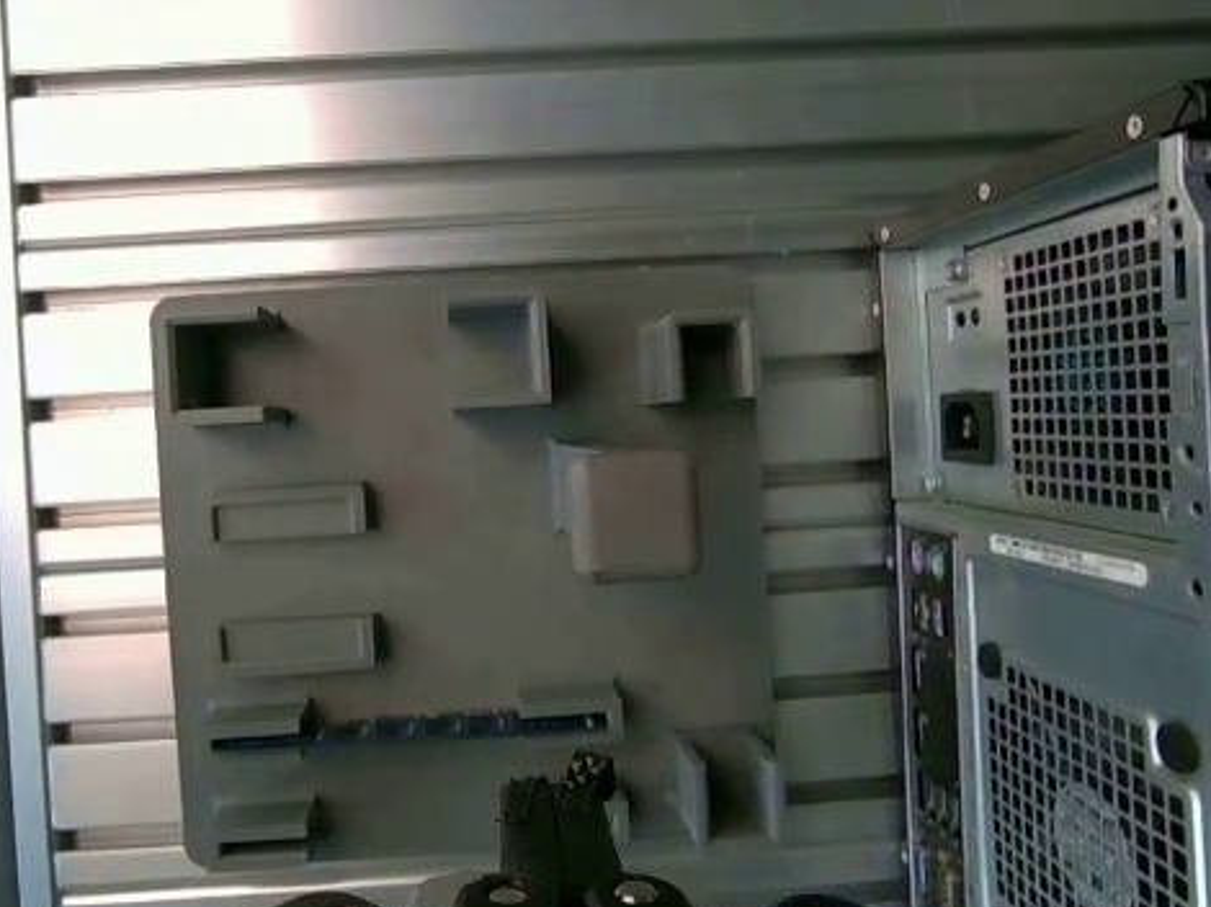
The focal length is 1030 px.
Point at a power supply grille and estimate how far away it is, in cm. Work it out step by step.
Position in the image: (1083, 295)
Edge pixels: (1082, 233), (1095, 506)
Apparent size = √((1095 - 1082)² + (506 - 233)²) = 273 px
Physical size ≈ 7.5 cm
Depth = focal length × physical size / apparent size = 1030 × 7.5 / 273 = 28.3 cm
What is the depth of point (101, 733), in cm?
37.7
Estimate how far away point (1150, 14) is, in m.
0.38
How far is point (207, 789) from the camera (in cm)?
36.8
